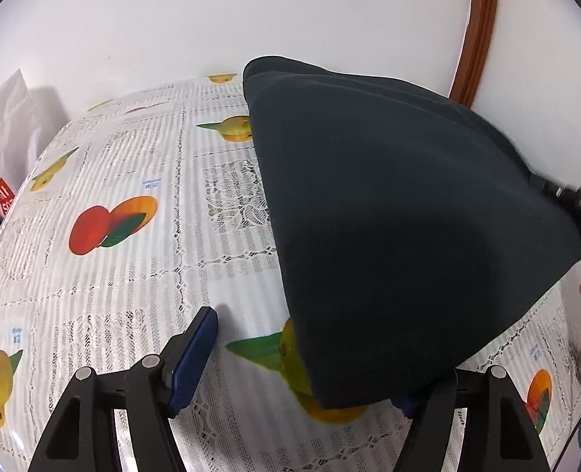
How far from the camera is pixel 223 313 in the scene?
0.13 meters

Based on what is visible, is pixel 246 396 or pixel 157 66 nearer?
pixel 246 396

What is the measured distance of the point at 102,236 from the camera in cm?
15.5

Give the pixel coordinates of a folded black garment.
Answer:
(395, 214)

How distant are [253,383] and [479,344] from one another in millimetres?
100

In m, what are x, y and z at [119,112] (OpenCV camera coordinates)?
(-0.282, -0.208, 0.311)

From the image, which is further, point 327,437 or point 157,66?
point 157,66

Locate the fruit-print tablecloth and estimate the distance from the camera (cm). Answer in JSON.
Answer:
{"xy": [129, 214], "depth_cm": 17.0}

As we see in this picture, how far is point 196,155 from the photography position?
0.737 feet

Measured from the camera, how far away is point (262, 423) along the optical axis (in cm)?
9.2

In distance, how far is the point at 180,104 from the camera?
12.36 inches

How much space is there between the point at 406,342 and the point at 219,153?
21.9 cm

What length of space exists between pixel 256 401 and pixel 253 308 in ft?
0.17

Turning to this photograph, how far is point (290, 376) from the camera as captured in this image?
0.355ft

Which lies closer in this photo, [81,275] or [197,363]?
[197,363]

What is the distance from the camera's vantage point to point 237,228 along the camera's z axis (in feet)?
0.55

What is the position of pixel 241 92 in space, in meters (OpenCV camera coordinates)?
(-0.078, -0.230, 0.352)

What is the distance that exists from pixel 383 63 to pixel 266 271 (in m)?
0.62

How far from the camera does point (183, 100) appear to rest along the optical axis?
0.33m
